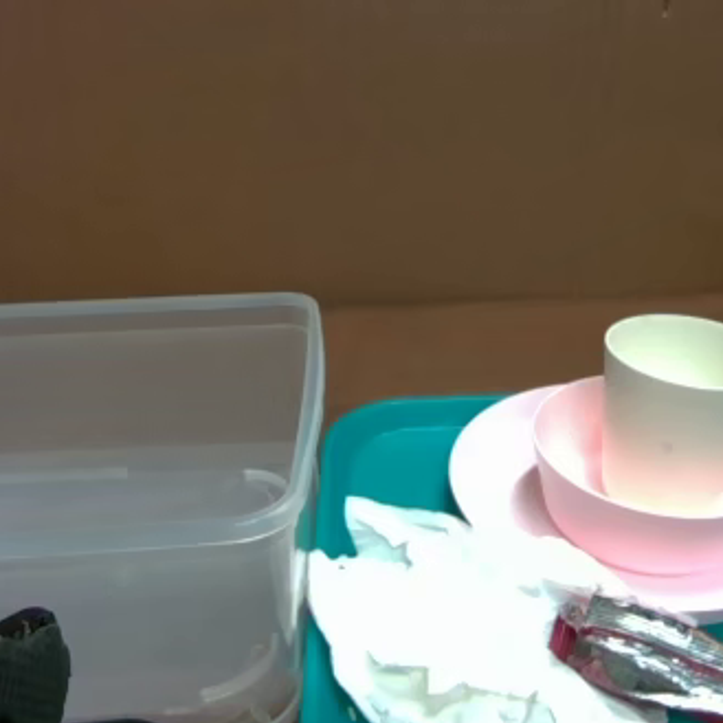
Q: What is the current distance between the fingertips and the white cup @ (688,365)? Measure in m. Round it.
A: That's about 0.29m.
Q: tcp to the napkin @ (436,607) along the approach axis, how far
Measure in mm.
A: About 153mm, forward only.
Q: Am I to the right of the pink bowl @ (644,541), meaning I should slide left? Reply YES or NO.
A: NO
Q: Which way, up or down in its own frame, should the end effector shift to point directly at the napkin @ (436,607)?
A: Go down.
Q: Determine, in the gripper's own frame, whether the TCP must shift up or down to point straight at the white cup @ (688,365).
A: Move the gripper down.
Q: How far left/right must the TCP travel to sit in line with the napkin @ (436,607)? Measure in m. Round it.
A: Should be 0.01m right.
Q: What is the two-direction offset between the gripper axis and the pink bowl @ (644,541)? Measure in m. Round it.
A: Move the gripper 0.10m right and 0.12m down.
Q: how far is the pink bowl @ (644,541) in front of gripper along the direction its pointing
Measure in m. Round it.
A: 0.18m in the pointing direction.
